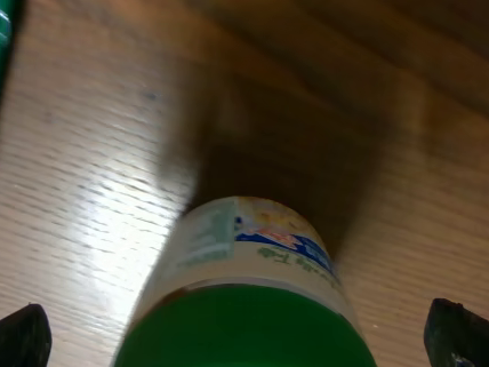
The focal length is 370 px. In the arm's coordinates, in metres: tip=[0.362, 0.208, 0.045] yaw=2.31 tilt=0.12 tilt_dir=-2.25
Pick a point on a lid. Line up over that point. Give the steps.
Lid: pixel (240, 344)
Spot straight below the gripper: (233, 245)
Gap right in the picture ≈ 0.002 m
Gap up in the picture ≈ 0.017 m, ignoring height (the point only appears below the landing spot because of the viewpoint)
Picture right, in the arm's axes = (cos(yaw), sin(yaw)) = (cos(2.31), sin(2.31)) = (-0.674, 0.739)
Picture up, in the arm's axes = (-sin(yaw), cos(yaw)) = (-0.739, -0.674)
Move = gap right · picture right + gap up · picture up = 0.002 · (-0.674, 0.739) + 0.017 · (-0.739, -0.674) = (-0.014, -0.010) m
Target = tip + move = (0.362, 0.208) + (-0.014, -0.010) = (0.348, 0.198) m
Distance to move = √((-0.014)² + (-0.010)²) = 0.017 m
Already lined up (within 0.02 m)? 0.017 < 0.02, so yes
